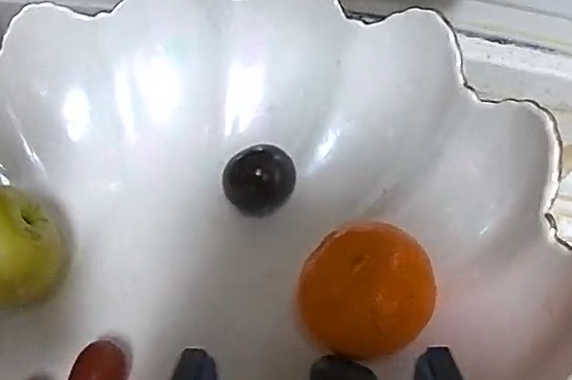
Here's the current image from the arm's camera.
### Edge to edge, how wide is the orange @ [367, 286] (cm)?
Around 4.5 centimetres, I'd say.

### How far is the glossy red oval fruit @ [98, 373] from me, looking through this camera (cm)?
About 19.2 centimetres from the camera.

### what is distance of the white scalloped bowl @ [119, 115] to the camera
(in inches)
Roughly 10.2 inches from the viewpoint.

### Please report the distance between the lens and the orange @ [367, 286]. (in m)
0.183 metres.

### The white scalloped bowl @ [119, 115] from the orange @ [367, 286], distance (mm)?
Just about 145 millimetres.

